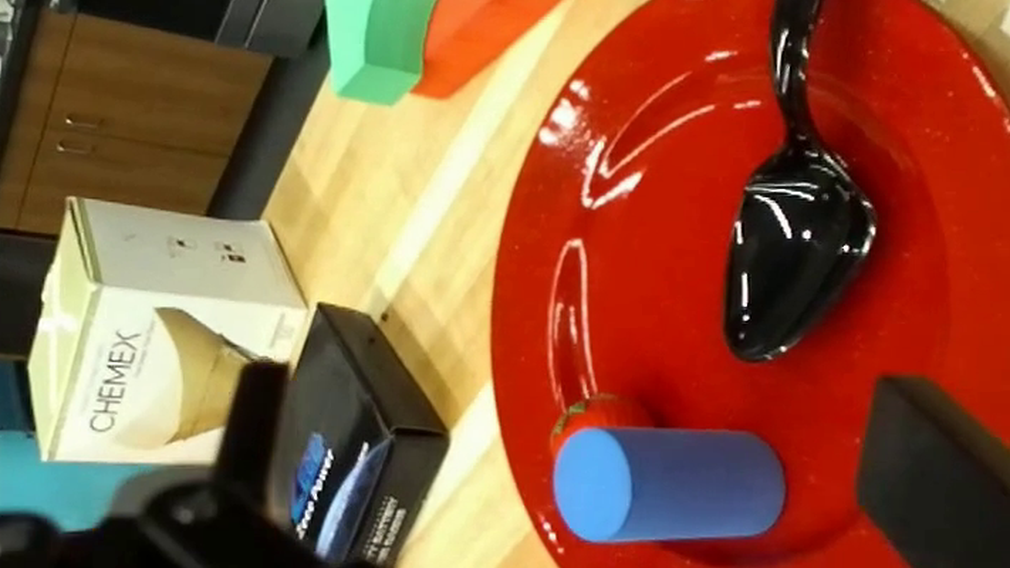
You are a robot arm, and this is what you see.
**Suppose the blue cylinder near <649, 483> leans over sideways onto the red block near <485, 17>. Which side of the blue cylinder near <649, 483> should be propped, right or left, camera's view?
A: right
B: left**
B: left

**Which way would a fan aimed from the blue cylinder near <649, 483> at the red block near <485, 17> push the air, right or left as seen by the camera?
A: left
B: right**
A: left

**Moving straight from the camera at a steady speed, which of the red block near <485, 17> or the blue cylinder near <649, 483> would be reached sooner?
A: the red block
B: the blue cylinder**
B: the blue cylinder

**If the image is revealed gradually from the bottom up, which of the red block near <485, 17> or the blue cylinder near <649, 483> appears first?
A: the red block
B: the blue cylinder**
B: the blue cylinder

